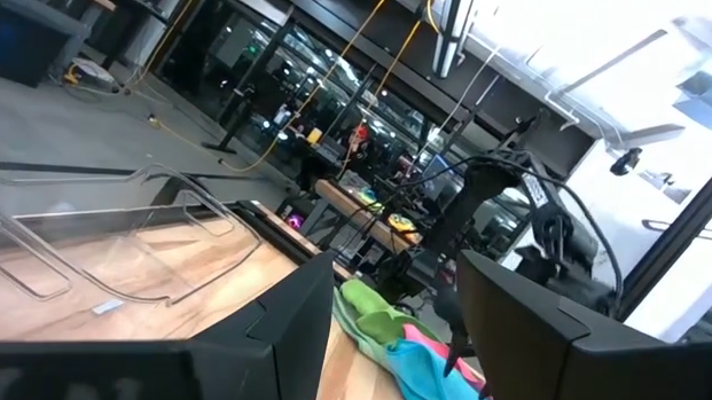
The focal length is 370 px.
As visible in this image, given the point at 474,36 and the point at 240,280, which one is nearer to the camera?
the point at 240,280

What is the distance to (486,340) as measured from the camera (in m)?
0.085

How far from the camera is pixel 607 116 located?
4603mm

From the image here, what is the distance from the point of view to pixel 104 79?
3651 mm

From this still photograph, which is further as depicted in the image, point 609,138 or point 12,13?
point 609,138

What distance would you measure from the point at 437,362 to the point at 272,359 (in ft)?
1.988

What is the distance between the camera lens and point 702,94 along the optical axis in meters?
3.089

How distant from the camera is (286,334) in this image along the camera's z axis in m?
0.062

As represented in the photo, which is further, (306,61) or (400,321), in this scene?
(306,61)

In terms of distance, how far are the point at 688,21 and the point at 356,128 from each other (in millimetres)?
3283

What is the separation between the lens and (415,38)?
480.2cm

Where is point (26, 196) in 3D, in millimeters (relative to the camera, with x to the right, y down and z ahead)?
(-352, -4, 395)

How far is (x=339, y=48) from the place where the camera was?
4.790 m

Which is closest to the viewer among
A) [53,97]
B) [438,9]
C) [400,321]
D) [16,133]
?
[400,321]

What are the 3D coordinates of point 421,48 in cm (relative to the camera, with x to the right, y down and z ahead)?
(84.6, -195.7, 480.1)

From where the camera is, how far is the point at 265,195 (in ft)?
13.374

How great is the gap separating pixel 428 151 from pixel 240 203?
13.840 ft

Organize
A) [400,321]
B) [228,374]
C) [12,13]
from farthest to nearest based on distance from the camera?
[12,13] → [400,321] → [228,374]

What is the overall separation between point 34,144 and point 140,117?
1799 millimetres

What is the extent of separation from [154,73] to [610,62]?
17.716 feet

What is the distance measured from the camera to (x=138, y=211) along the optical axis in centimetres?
52.1

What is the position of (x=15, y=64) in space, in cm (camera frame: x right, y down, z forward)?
(-251.9, -100.1, 275.0)

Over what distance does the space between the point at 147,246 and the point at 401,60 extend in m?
4.795
